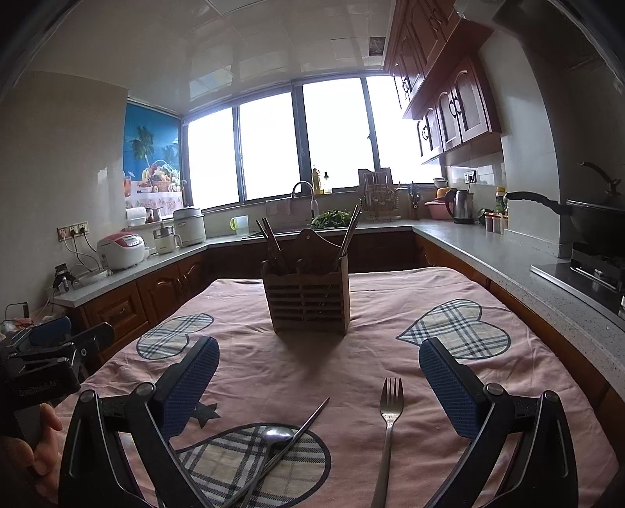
Q: What's the spatial distance between the surface at [462, 169] and the surface at [336, 337]? Roughly is fine.
A: roughly 6 feet
Q: What's the spatial distance between the surface at [390, 379] and the surface at [188, 286]? Roughly is fine.
A: roughly 5 feet
Q: What's the spatial distance between the surface at [466, 221] and the surface at [126, 183]? Roughly is fine.
A: roughly 8 feet
Q: hey which is further back, the surface at [390, 379] or the surface at [343, 185]
A: Probably the surface at [343, 185].
Q: Is the surface at [336, 337] or is the surface at [466, 221] the farther one from the camera?
A: It would be the surface at [466, 221].
Q: How far is the surface at [126, 183] from where the picture was taken? Roughly is fine.
A: 5 feet from the camera.
Q: Quick one: depth of the surface at [188, 286]? Roughly is fine.
A: 5 feet from the camera.
Q: Let me know the depth of the surface at [462, 169]. Roughly is fine.
A: 5 feet from the camera.
